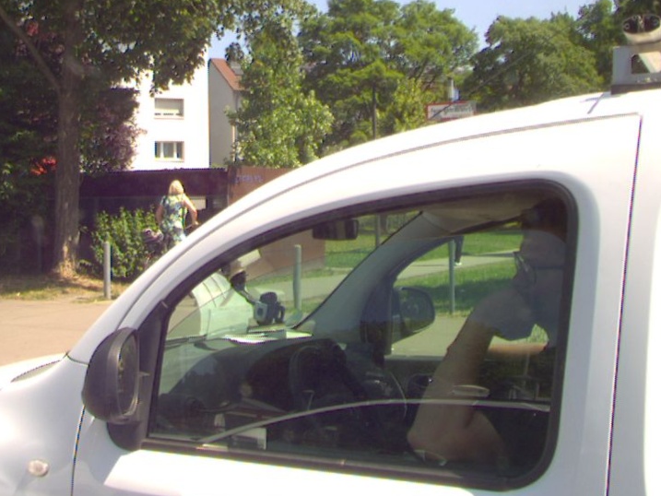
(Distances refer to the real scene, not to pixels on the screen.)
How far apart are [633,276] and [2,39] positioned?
49.7 ft

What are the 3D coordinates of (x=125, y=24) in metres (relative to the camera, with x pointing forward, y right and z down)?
(15.43, -3.60, -3.78)

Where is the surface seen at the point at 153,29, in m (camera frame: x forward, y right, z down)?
(15.50, -3.11, -3.69)

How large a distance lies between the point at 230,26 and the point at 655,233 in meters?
18.1

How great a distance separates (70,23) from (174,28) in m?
2.31

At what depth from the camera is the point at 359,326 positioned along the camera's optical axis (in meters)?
3.44

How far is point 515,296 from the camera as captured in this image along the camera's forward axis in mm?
1891

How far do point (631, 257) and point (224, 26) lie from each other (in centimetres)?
1819

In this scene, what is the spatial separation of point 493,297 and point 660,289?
14.7 inches

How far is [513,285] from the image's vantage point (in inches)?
71.5

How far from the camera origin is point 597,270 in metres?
1.91

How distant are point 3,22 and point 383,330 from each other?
1447 centimetres

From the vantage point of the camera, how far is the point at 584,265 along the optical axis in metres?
1.68

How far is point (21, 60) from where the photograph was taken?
1642 cm

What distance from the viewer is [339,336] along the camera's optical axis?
3.38m

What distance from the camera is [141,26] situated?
49.3 ft

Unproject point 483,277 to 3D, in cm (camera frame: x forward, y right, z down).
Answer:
(178, 28, 5)

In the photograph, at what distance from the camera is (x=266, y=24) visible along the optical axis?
17.4m
